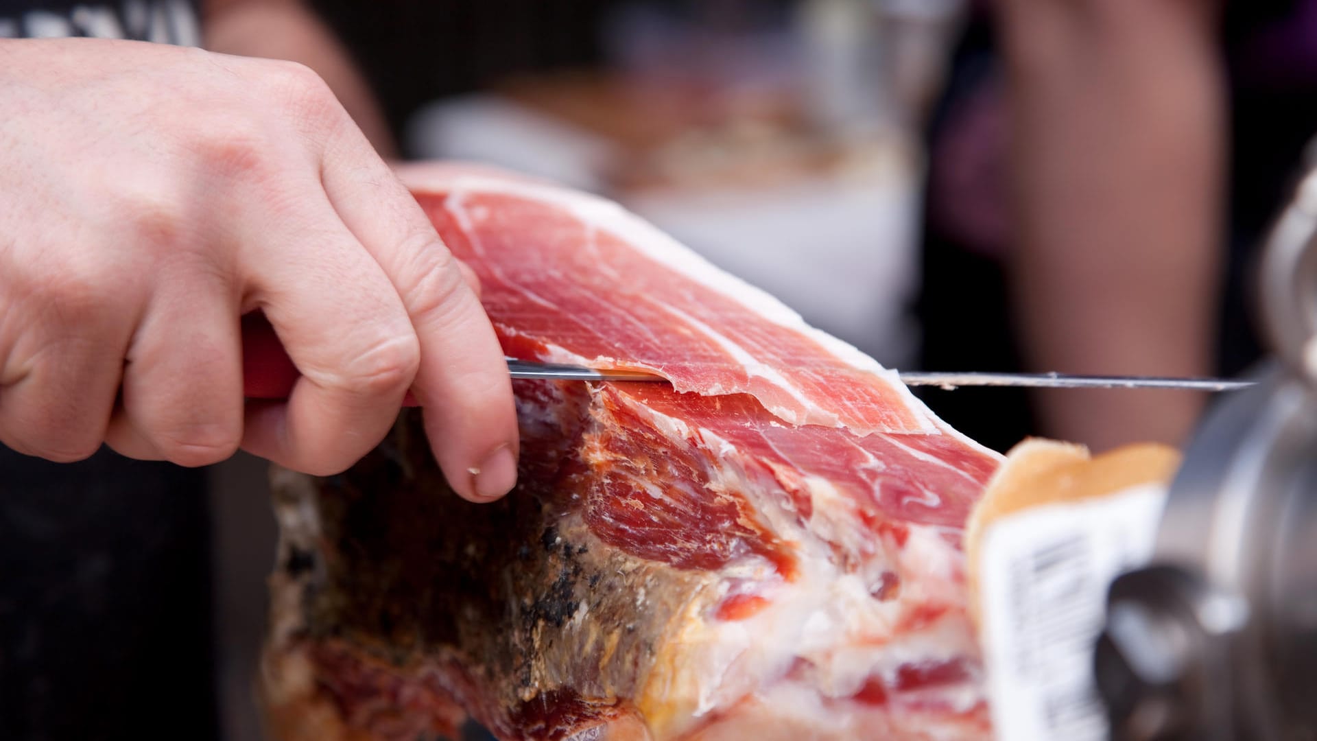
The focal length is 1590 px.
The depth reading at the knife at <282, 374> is 41.4 cm.
